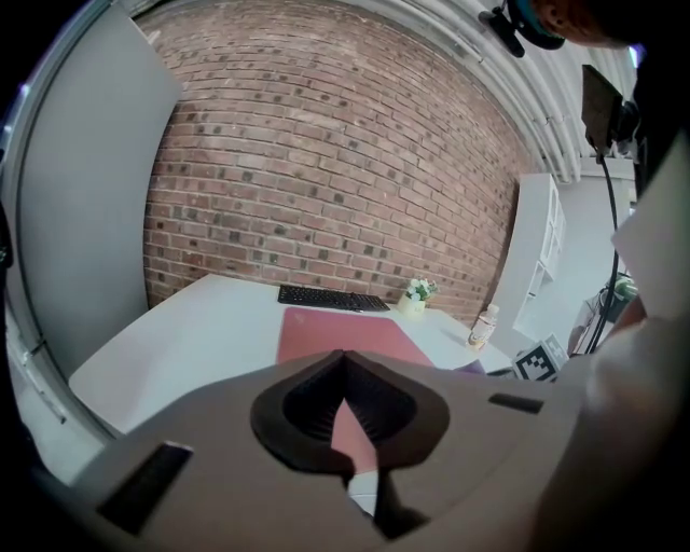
Estimate how far the spot at (304, 218) lies from the spot at (442, 140) in the physical scene. -> 83.0 centimetres
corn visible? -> no
Do you see a brick wall anywhere? -> yes
